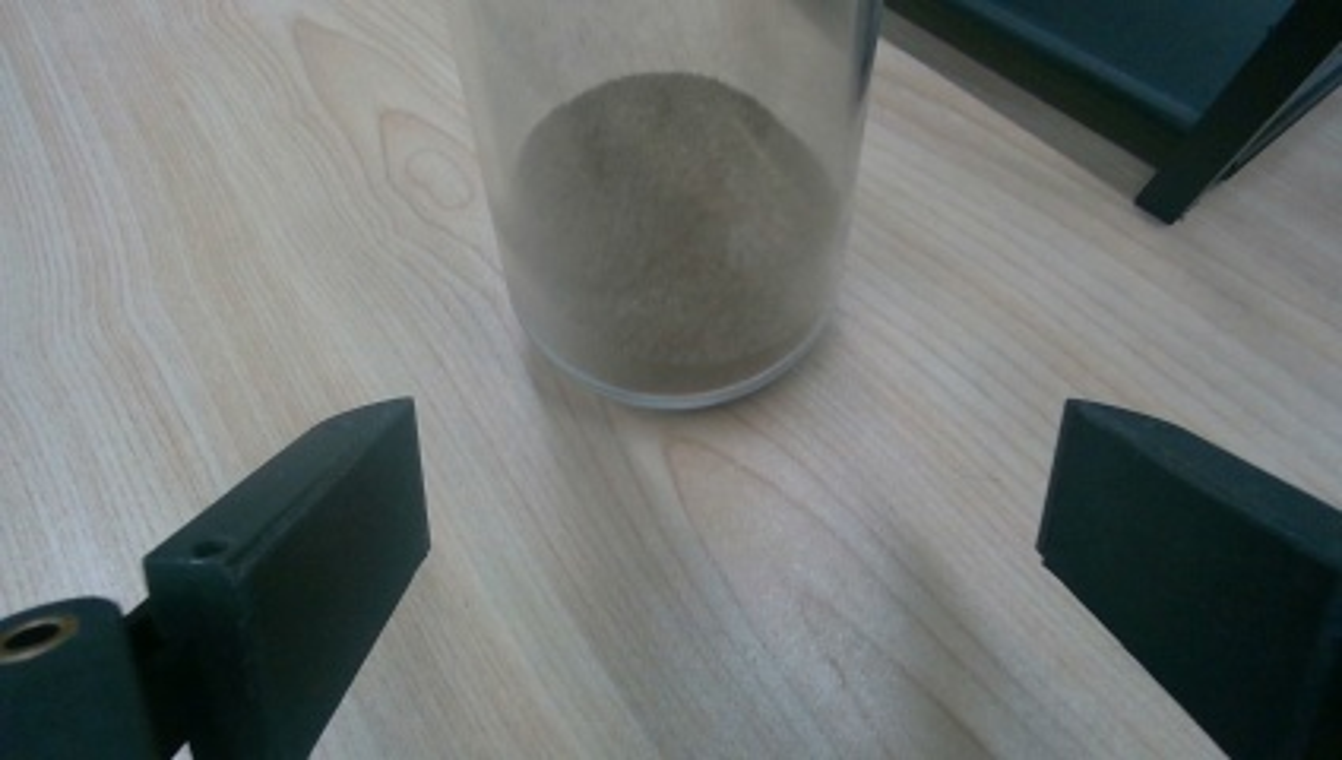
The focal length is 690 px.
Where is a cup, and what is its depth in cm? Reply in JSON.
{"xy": [669, 115], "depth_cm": 7.6}
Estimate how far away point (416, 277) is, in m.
0.135
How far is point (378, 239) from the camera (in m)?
0.140
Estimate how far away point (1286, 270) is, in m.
0.127
